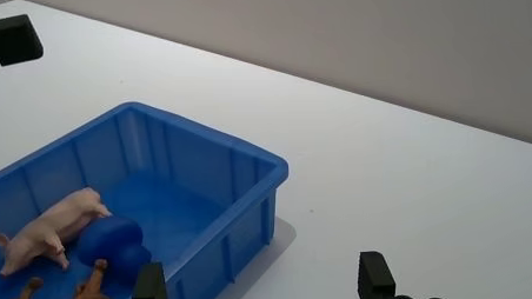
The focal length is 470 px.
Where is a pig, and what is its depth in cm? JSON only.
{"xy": [53, 226], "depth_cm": 35.4}
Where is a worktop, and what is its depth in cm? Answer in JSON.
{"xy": [485, 221], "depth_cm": 39.0}
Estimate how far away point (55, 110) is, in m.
0.561
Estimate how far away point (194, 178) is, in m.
0.415
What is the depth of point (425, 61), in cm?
51.4
